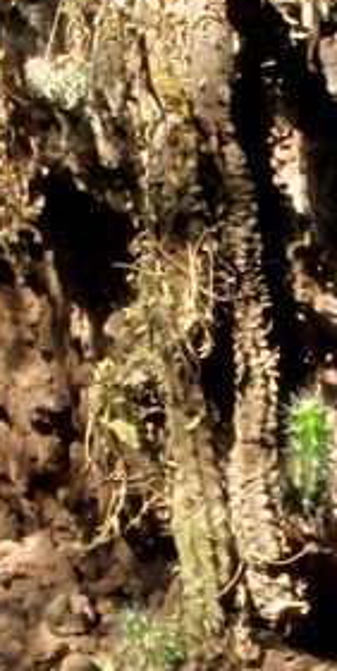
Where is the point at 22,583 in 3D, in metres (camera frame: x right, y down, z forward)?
(-0.41, 0.69, 4.39)

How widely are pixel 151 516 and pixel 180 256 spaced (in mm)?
1219

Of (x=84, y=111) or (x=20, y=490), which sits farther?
(x=20, y=490)

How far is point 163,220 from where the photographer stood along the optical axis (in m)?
3.18

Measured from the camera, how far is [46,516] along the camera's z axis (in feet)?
15.3

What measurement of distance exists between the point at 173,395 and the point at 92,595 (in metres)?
1.13

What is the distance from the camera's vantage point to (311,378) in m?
3.32

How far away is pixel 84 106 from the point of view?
3.41 m

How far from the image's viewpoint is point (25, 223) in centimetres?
404

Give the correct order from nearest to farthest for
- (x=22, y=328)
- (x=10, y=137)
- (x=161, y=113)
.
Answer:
(x=161, y=113)
(x=10, y=137)
(x=22, y=328)

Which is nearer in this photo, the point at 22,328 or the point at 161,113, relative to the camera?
the point at 161,113

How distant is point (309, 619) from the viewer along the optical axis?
12.2ft

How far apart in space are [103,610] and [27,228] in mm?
1044

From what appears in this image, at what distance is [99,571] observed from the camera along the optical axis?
4.35 meters

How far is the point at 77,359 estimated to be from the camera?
4327 millimetres

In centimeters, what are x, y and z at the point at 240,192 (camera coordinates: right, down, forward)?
(14, -29, 310)

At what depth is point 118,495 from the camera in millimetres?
3790

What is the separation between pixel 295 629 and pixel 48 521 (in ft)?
3.78

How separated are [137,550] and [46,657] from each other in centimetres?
40

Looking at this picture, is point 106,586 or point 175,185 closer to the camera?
point 175,185

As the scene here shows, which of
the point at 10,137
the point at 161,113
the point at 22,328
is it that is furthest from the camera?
the point at 22,328

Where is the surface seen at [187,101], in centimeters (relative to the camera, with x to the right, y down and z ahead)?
(4, -46, 304)

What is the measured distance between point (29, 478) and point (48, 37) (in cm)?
159
